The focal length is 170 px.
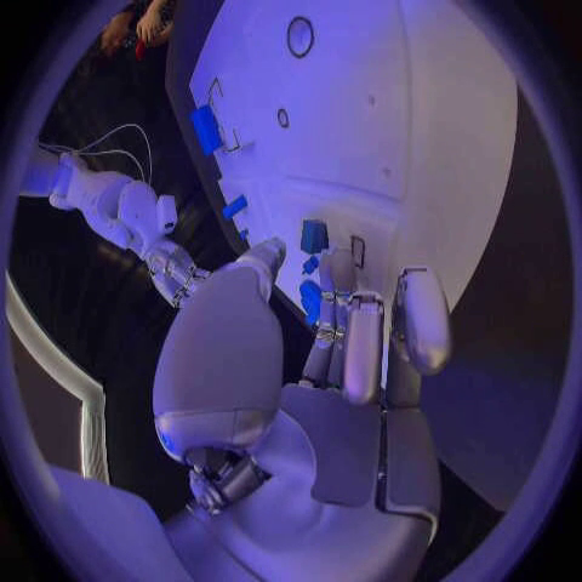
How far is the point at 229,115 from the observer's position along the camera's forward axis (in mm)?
125

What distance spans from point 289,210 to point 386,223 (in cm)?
10.6

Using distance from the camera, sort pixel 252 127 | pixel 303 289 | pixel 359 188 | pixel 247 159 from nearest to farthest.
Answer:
pixel 359 188 < pixel 252 127 < pixel 247 159 < pixel 303 289

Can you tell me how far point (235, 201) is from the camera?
0.217 meters

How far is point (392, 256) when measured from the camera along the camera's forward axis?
100 mm

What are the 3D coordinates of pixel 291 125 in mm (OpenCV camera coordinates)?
(-1, -98, 98)

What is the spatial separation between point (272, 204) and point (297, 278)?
102mm

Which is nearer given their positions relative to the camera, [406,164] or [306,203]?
[406,164]

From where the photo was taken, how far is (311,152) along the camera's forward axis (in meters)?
0.101

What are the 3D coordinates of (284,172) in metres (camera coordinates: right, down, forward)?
(-0.008, -0.086, 0.136)

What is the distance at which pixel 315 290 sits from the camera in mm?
220

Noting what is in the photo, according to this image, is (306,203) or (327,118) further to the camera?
(306,203)

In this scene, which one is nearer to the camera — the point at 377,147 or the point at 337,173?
the point at 377,147

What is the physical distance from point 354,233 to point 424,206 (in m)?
0.054

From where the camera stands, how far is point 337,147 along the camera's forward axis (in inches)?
3.30

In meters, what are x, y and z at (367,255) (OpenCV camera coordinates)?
(0.057, -0.021, 0.115)

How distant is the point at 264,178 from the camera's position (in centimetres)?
17.3

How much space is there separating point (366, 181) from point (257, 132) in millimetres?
123

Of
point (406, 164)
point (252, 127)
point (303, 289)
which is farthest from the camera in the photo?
point (303, 289)

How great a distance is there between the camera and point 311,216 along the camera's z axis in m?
0.145

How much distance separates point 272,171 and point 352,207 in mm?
96

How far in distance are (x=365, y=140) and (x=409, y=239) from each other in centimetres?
5.4

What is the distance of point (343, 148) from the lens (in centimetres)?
8.1
